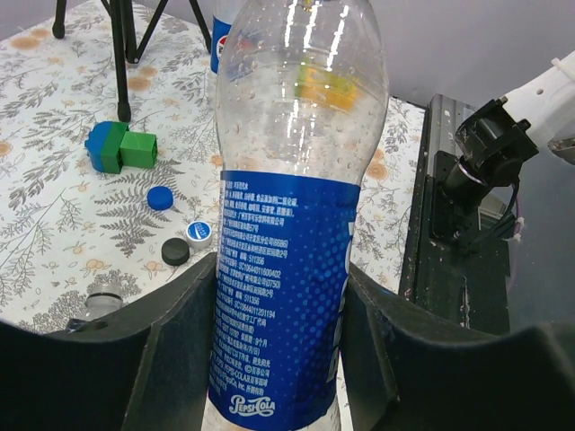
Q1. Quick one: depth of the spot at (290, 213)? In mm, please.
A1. 100

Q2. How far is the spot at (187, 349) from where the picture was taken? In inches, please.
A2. 3.5

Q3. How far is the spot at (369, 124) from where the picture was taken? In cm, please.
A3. 11.1

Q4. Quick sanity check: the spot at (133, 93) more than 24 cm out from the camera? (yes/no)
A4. yes

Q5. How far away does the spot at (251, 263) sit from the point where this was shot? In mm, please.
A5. 104

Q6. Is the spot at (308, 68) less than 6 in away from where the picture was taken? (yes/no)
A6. yes

